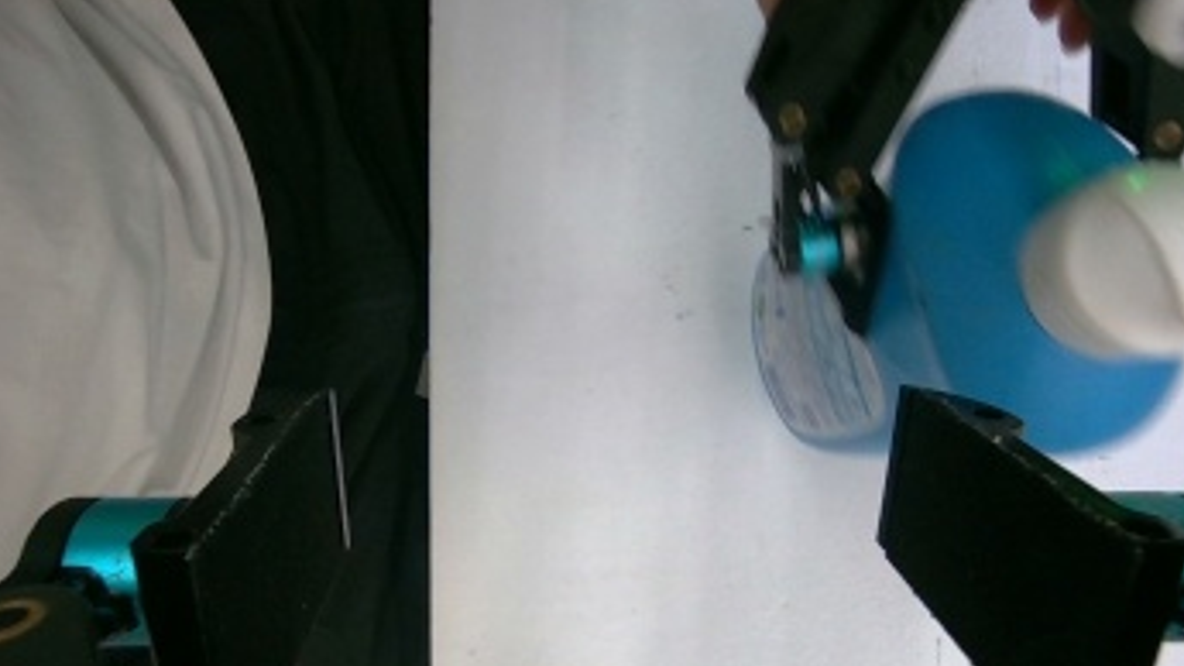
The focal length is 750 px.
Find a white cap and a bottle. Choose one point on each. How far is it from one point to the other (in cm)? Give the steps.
White cap: at (1144, 248), depth ≈ 12.3 cm
Bottle: at (1072, 266), depth ≈ 13.3 cm
Difference in the image plane ≈ 0.5 cm
Depth difference = 13.3 − 12.3 = 1.0 cm
Straight-line distance = √(difference in the image plane² + depth difference²) = √(0.5² + 1.0²) = 1.1 cm
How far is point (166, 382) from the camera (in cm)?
30.1
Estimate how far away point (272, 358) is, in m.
0.367
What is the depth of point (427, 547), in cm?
38.6
